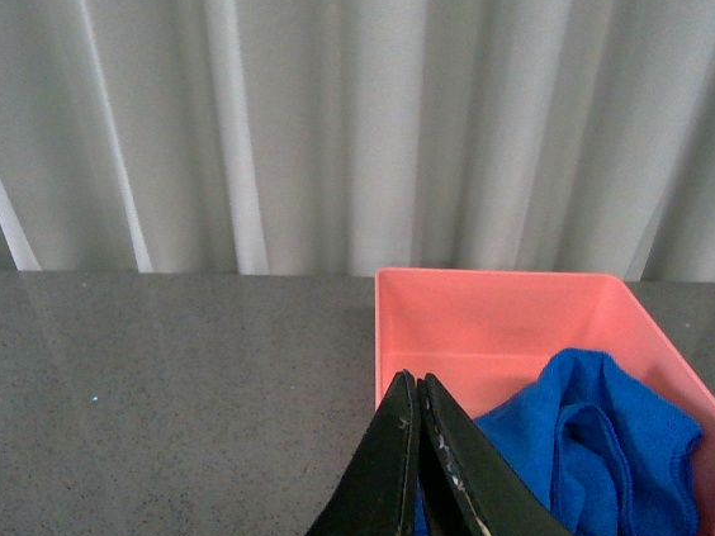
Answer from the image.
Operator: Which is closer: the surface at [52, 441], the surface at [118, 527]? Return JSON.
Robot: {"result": "surface at [118, 527]"}
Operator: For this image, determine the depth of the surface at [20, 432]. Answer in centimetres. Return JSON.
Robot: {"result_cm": 45.5}
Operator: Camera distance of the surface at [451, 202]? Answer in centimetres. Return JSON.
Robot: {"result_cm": 66.0}
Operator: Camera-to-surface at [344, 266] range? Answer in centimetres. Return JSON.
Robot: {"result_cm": 72.3}
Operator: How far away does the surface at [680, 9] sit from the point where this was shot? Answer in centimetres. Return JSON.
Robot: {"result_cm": 50.6}
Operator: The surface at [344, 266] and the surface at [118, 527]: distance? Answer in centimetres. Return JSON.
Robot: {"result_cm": 43.0}
